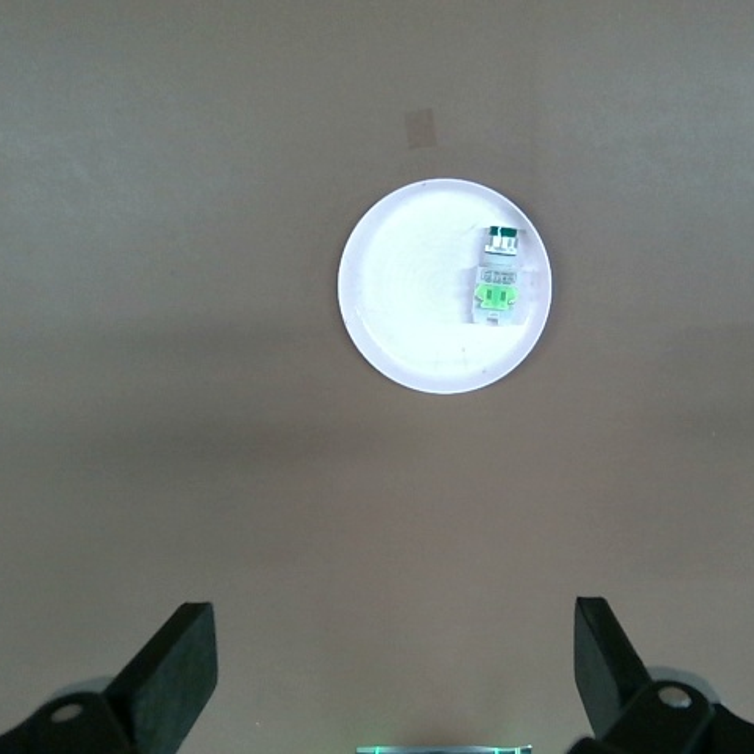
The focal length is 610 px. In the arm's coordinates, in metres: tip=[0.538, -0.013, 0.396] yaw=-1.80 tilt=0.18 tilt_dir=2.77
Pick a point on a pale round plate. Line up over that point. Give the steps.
Pale round plate: at (401, 300)
Spot straight below the gripper: (436, 335)
Error right in the picture: about -0.031 m
Error up in the picture: about 0.032 m
Picture right, in the arm's axes = (cos(yaw), sin(yaw)) = (cos(-1.80), sin(-1.80)) = (-0.227, -0.974)
Picture up, in the arm's axes = (-sin(yaw), cos(yaw)) = (0.974, -0.227)
Move = error right * picture right + error up * picture up = -0.031 * (-0.227, -0.974) + 0.032 * (0.974, -0.227) = (0.038, 0.023) m
Target = tip + move = (0.538, -0.013) + (0.038, 0.023) = (0.576, 0.010) m
Distance to move = sqrt(0.038^2 + 0.023^2) = 0.044 m
Lined up before moving (within 0.02 m)? 0.044 >= 0.02, so no
